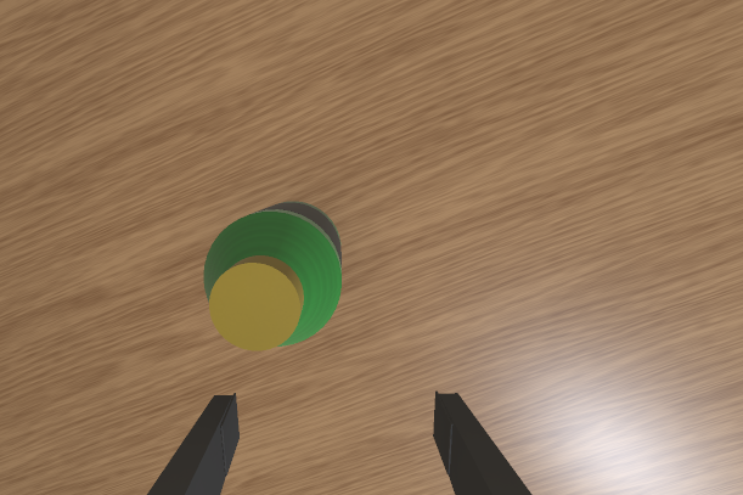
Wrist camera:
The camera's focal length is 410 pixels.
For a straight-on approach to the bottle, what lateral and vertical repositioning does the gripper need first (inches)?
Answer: Left: 0.8 inches and up: 1.9 inches
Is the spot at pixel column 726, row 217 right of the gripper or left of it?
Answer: Right
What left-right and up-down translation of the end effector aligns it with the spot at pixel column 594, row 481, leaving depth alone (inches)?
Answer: Right: 6.8 inches and down: 4.8 inches
